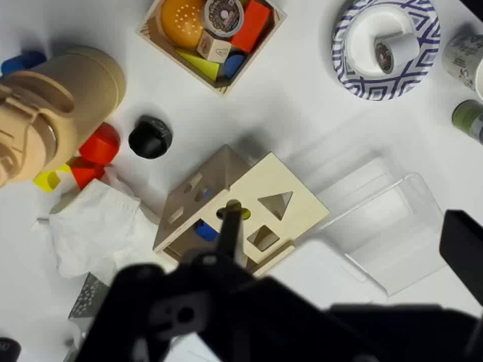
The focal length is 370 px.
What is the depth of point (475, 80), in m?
0.47
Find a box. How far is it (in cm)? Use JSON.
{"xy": [150, 31], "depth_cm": 45.8}
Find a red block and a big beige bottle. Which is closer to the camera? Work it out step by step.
Red block: at (251, 18), depth ≈ 45.5 cm
Big beige bottle: at (38, 113), depth ≈ 34.3 cm
Compare the depths: 34.3 < 45.5
Closer: big beige bottle
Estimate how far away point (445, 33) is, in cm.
53.2
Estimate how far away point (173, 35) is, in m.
0.48
